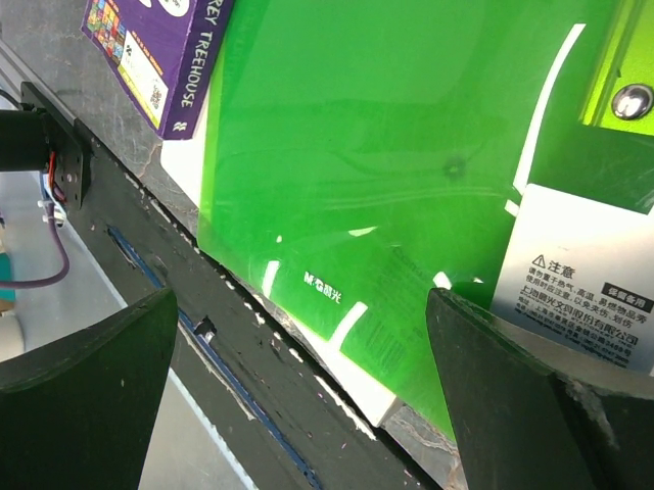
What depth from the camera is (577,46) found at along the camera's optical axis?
111 mm

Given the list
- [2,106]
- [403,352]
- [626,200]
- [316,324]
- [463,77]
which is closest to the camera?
[626,200]

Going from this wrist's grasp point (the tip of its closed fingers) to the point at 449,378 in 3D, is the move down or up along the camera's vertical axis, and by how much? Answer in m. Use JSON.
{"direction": "down", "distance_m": 0.021}

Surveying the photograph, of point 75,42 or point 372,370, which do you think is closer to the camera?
point 372,370

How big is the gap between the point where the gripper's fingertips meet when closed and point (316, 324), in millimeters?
57

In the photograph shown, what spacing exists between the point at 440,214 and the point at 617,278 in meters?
0.054

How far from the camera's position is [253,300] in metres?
0.269

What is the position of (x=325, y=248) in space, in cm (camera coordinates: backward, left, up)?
(-19.4, 0.1, -0.2)

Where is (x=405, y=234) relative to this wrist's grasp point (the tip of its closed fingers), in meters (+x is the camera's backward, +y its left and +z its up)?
(-0.010, -0.036, 0.021)

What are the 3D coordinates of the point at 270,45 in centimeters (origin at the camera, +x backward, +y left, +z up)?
(-21.1, 2.7, 9.6)

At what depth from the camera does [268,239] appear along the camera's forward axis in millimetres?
228

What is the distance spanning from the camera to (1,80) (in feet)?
1.958

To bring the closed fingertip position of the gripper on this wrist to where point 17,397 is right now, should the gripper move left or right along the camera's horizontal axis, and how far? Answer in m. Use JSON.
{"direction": "left", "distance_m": 0.039}

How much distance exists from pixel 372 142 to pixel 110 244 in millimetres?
322

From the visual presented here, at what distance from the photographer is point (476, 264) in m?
0.139

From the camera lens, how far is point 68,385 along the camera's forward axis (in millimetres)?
79

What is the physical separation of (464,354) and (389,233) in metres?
0.060

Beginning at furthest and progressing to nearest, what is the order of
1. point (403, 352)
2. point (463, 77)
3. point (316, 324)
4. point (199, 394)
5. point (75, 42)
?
point (75, 42) → point (199, 394) → point (316, 324) → point (403, 352) → point (463, 77)

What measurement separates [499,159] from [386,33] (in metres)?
0.066

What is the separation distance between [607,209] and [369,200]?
0.082m

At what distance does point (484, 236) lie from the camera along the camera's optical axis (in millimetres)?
136

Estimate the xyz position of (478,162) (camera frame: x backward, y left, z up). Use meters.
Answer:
(-0.135, -0.046, 0.025)

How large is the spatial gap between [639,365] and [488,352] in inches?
1.48

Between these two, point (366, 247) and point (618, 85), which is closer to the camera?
point (618, 85)

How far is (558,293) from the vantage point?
11.7 cm

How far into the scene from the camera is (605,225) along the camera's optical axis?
0.353 ft

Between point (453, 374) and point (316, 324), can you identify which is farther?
point (316, 324)
